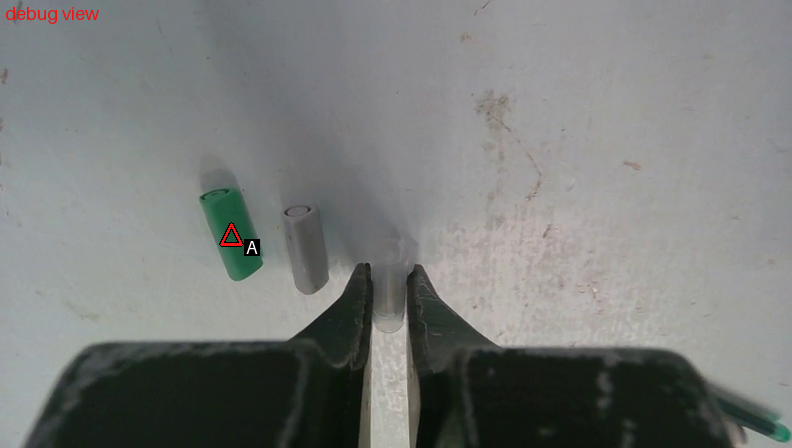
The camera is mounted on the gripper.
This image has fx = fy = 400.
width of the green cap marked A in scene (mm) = 13
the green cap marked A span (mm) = 32
